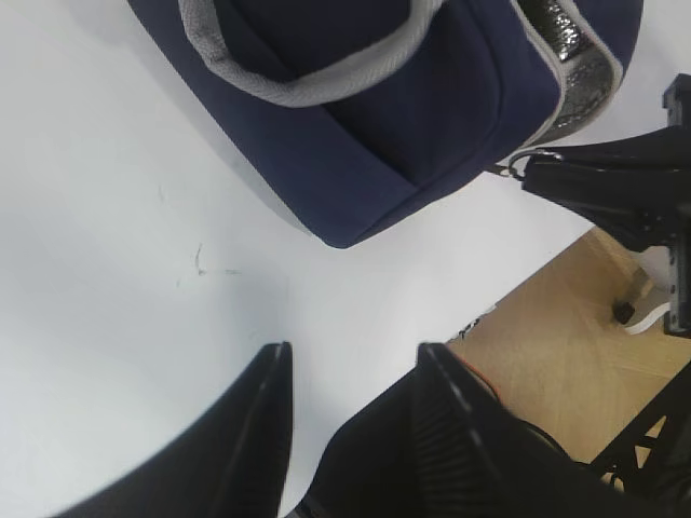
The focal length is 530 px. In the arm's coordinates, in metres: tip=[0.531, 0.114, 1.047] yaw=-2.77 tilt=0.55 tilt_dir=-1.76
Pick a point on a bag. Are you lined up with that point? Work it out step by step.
Bag: at (356, 140)
Where the gripper would land: (233, 324)
Error right in the image ≈ 0.037 m
Error up in the image ≈ 0.093 m
Image right, in the arm's axes = (cos(yaw), sin(yaw)) = (cos(-2.77), sin(-2.77)) = (-0.932, -0.363)
Image up, in the arm's axes = (-sin(yaw), cos(yaw)) = (0.363, -0.932)
Move = error right × image right + error up × image up = 0.037 × (-0.932, -0.363) + 0.093 × (0.363, -0.932) = (-0.001, -0.100) m
New position = tip + move = (0.531, 0.114) + (-0.001, -0.100) = (0.530, 0.014) m
Length of the move = √((-0.001)² + (-0.100)²) = 0.100 m
Lined up (within 0.02 m)? 0.100 ≥ 0.02, so no
